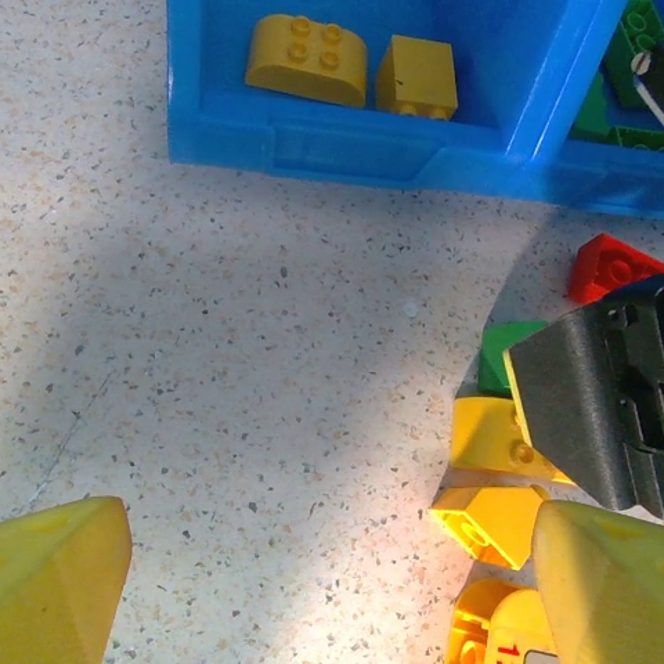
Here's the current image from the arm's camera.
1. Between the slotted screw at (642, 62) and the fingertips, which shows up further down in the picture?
The fingertips are further down in the picture.
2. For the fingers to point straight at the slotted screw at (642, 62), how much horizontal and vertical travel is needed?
7.7 cm to the right and 7.2 cm up, then it's aligned.
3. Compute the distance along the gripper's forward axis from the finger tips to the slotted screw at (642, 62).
About 8.3 cm, forward only.
